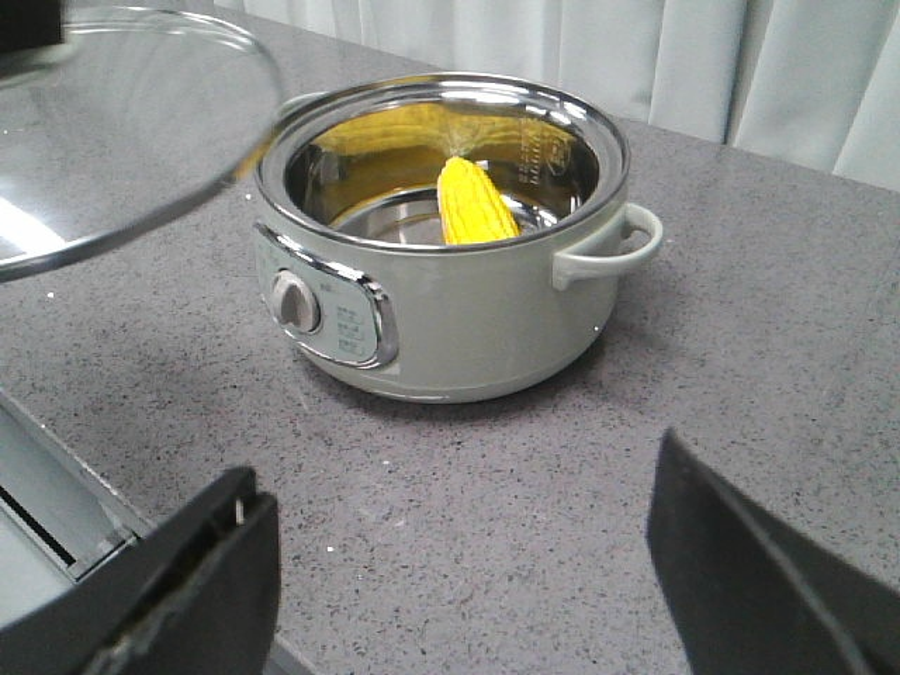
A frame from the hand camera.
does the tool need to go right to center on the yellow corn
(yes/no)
Yes.

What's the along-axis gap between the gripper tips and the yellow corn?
0.364 meters.

